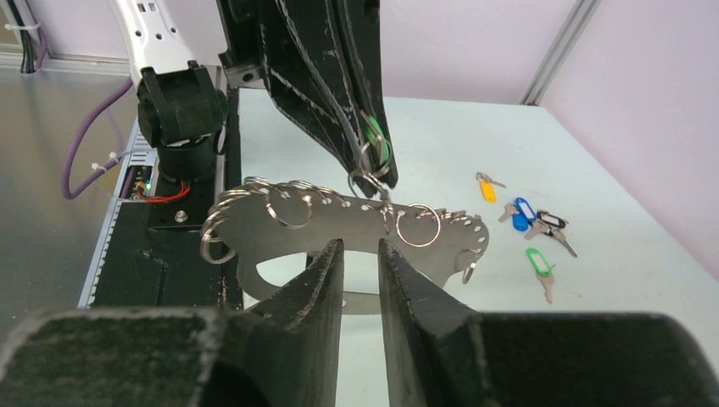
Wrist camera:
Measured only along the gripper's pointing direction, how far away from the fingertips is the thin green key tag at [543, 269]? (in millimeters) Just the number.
168
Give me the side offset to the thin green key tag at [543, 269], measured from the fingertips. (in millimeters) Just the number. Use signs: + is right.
250
